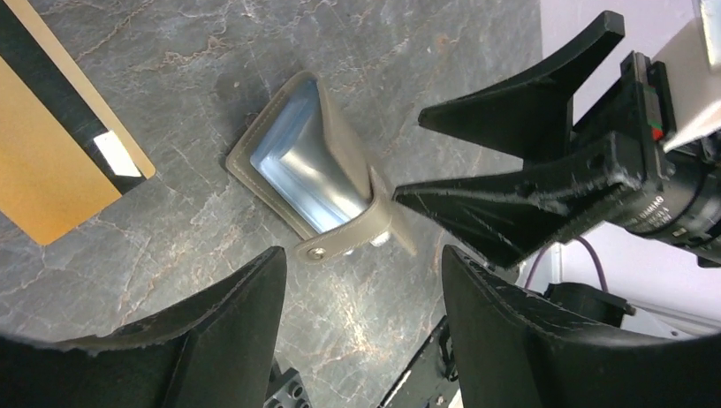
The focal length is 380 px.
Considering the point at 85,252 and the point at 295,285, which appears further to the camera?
the point at 295,285

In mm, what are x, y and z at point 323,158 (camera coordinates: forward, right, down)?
(215, -20, -25)

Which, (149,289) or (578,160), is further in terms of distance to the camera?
(149,289)

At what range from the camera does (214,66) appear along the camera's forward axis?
0.196 m

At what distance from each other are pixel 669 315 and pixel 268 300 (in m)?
0.790

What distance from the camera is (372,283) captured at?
317mm

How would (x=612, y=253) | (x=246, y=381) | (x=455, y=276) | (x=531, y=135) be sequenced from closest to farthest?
1. (x=246, y=381)
2. (x=455, y=276)
3. (x=531, y=135)
4. (x=612, y=253)

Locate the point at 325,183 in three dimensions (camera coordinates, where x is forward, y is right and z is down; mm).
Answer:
(218, -20, -12)

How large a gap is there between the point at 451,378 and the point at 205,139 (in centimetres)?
38.5

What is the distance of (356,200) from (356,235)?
2.2cm

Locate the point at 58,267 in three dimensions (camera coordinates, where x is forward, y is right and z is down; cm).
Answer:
(16.0, -12.6, 2.6)

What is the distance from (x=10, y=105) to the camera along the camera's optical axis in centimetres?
14.3

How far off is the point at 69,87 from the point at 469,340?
0.581ft

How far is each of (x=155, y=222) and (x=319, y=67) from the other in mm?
135

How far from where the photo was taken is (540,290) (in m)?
0.637

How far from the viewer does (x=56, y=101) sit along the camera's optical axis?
0.152 meters

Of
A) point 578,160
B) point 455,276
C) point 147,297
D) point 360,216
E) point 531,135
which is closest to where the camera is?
point 455,276

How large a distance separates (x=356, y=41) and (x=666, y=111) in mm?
186

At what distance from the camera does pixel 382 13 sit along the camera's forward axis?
28.1 centimetres

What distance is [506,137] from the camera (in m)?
0.251

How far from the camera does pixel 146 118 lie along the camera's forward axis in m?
0.176

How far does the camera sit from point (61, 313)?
163 mm

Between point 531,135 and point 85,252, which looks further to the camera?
point 531,135
